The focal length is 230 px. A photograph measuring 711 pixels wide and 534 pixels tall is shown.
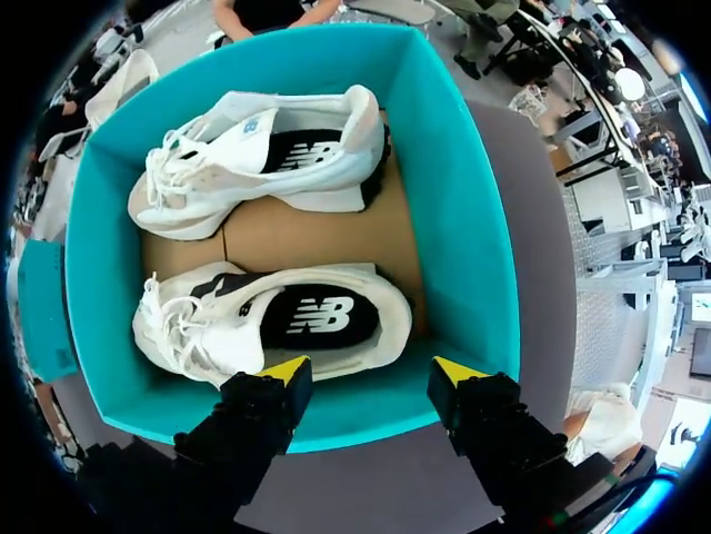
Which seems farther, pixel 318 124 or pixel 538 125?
pixel 538 125

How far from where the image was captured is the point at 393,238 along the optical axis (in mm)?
248

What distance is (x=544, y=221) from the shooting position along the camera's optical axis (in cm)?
29.4

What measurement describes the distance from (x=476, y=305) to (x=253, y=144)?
0.197m

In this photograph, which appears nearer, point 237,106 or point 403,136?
point 237,106

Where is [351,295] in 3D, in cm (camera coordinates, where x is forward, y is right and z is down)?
(19.2, -1.7, 1.8)

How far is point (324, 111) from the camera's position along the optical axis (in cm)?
16.5

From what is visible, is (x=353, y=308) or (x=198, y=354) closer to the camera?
(x=198, y=354)

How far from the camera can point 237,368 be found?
122mm

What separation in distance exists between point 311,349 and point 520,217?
0.320 meters

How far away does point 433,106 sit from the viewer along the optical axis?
0.479ft

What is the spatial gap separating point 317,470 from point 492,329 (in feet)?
0.969

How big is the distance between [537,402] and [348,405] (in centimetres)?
37.1

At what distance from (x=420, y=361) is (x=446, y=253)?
3.78 inches

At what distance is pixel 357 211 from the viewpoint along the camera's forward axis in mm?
241

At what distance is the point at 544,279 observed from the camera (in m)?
0.290

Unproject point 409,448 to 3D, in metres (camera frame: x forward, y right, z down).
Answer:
(0.252, 0.052, 0.240)

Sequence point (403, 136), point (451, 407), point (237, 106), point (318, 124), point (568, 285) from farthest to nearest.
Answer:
1. point (568, 285)
2. point (403, 136)
3. point (318, 124)
4. point (237, 106)
5. point (451, 407)

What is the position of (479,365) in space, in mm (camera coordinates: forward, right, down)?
(153, 81, 69)

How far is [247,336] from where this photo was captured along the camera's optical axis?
0.119 meters

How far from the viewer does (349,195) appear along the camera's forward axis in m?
0.211

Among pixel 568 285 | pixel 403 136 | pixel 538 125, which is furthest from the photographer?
pixel 538 125

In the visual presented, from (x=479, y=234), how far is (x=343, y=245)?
140mm
